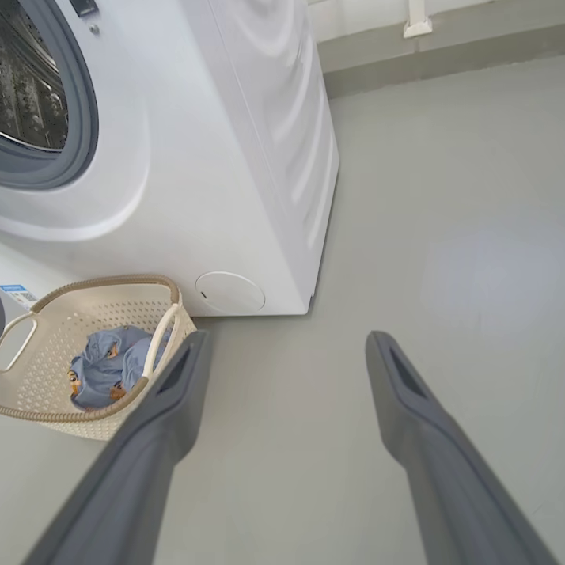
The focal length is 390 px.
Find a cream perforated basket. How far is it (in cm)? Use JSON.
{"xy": [98, 305], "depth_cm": 65.2}
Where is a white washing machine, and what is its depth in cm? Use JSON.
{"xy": [130, 108], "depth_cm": 39.2}
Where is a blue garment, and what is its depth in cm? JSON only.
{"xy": [102, 372], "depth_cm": 56.4}
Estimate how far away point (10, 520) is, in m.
0.533
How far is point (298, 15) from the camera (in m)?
0.569
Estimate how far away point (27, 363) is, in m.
0.592
